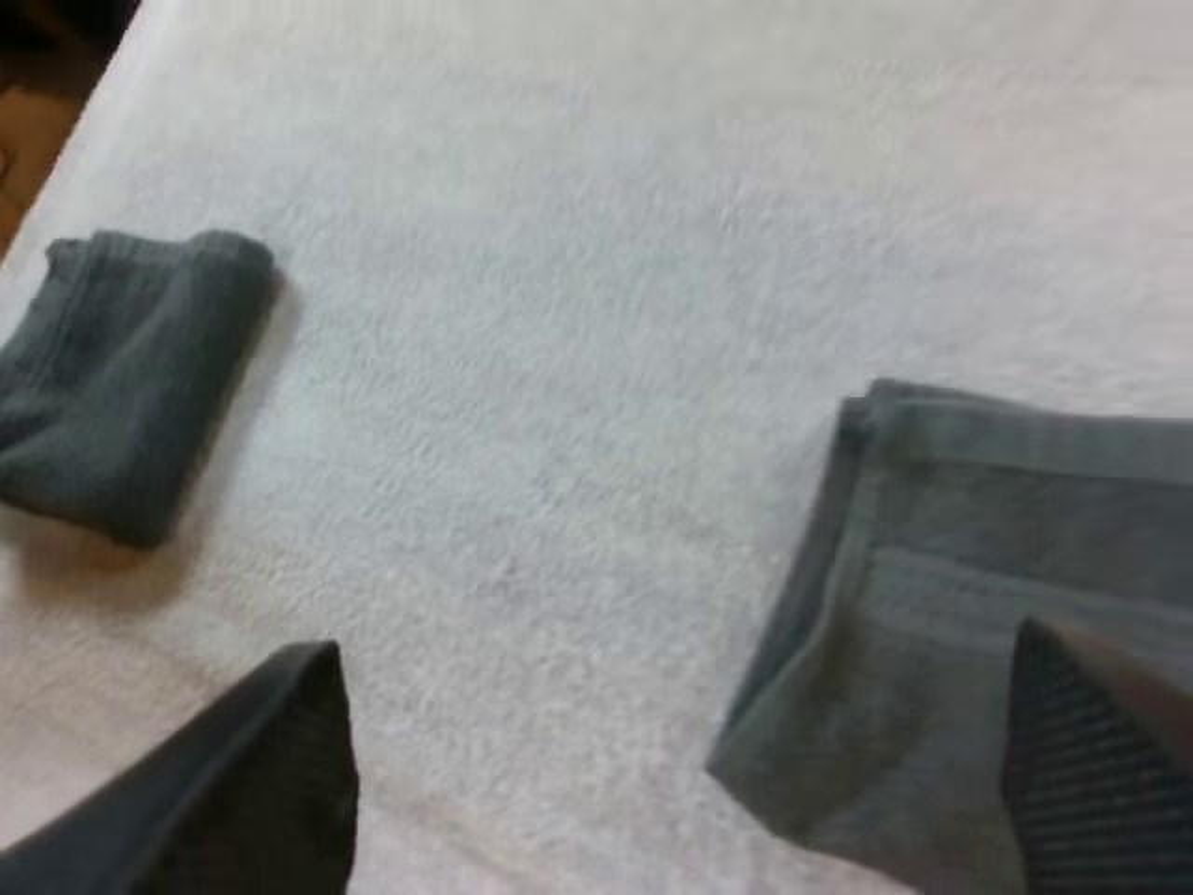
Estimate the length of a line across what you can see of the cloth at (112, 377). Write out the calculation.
Physical span: about 14.1 cm
Edge pixels: (51, 515), (173, 243)
Apparent span = sqrt((173 - 51)^2 + (515 - 243)^2) = 298 px
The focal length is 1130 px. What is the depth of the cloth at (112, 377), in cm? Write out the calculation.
Depth = focal length * physical span / apparent span = 1130 * 14.1 / 298 = 53.5 cm
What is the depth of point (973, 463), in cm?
33.8
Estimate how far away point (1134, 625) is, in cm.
31.5
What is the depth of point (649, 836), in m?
0.367
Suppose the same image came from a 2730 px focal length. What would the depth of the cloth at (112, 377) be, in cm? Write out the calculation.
Depth = focal length * physical span / apparent span = 2730 * 14.1 / 298 = 129.2 cm
